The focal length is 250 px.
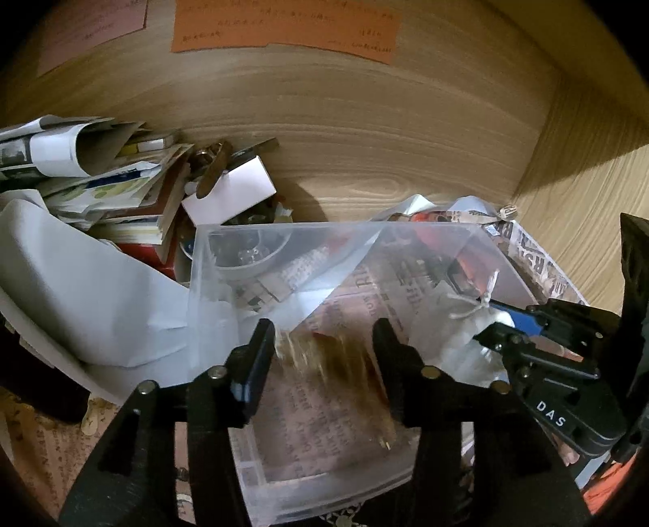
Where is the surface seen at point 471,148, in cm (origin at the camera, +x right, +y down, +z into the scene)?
(20.2, -15.6, 27.5)

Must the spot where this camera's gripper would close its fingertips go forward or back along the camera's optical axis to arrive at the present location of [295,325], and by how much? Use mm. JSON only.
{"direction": "forward", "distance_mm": 63}

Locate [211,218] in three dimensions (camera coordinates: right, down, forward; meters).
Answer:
(-0.089, -0.034, 0.181)

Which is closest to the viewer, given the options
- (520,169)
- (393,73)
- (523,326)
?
(523,326)

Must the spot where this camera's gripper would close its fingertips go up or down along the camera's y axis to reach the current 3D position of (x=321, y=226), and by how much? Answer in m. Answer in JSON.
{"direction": "up", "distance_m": 0.059}

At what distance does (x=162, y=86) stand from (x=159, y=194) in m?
0.12

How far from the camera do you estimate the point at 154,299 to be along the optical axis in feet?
0.50

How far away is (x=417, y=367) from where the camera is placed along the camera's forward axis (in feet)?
0.26

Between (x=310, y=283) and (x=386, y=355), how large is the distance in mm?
132

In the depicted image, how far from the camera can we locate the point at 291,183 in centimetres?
26.3

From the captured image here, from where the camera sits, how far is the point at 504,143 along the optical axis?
0.27m

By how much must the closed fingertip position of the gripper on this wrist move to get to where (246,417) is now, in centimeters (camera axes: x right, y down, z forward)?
(-2.8, 2.1, -5.7)

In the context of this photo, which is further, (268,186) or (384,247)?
(384,247)

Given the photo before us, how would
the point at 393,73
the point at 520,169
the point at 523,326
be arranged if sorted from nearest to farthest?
1. the point at 523,326
2. the point at 393,73
3. the point at 520,169

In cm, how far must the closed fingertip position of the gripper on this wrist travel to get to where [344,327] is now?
7.5

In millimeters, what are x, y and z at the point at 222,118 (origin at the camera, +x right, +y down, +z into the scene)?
(-96, -134, 192)

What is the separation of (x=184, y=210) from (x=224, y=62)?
0.449 ft

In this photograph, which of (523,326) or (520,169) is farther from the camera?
(520,169)

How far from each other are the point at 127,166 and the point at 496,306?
265 millimetres

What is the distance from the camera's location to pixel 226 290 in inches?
7.35

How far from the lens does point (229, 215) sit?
185 millimetres

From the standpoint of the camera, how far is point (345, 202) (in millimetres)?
300

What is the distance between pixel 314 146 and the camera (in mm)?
239

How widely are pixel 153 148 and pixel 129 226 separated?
0.07 meters

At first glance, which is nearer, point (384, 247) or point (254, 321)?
point (254, 321)

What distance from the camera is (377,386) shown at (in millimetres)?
168

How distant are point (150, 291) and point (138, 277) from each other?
15 mm
